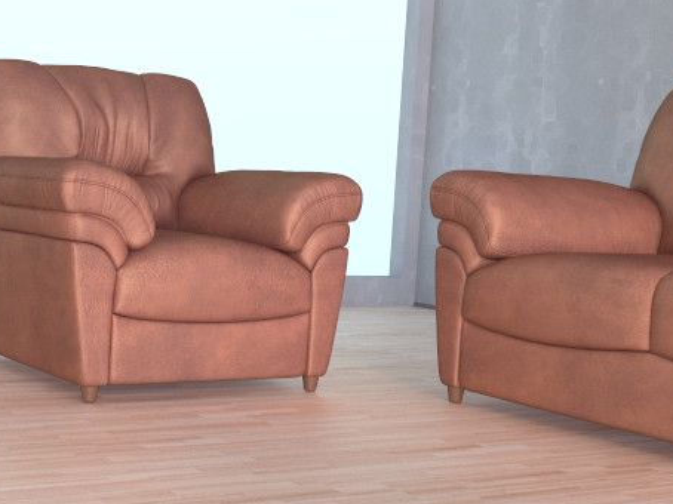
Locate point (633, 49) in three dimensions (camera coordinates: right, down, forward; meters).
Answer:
(1.19, -0.82, 5.48)

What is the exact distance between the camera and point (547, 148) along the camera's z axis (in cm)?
585

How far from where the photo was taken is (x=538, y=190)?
3.76 m

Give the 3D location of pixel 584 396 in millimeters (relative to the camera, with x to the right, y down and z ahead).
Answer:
(607, 357, 3324)

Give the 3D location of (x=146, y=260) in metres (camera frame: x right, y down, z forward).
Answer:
(-0.49, 0.02, 3.36)

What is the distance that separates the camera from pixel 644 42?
5446 millimetres

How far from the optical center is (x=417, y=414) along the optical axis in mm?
3529

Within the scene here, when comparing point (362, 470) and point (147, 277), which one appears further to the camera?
point (147, 277)

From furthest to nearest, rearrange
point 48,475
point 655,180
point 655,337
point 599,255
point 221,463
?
point 655,180 → point 599,255 → point 655,337 → point 221,463 → point 48,475

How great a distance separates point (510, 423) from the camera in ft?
11.5

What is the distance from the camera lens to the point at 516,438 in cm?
330

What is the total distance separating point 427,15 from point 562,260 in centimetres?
324

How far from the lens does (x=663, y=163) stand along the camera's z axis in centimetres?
404

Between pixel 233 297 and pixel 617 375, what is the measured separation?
1.00 m

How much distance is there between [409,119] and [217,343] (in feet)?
10.3

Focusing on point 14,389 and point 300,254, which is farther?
point 300,254

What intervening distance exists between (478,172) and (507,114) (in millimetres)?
2378

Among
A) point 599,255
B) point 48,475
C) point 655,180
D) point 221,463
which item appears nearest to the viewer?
point 48,475

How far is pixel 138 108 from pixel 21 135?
0.41 m

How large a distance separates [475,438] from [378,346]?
1644 millimetres

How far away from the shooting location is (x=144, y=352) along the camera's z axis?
3382 millimetres

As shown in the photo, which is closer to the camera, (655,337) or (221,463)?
(221,463)

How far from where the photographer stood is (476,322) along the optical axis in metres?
3.63
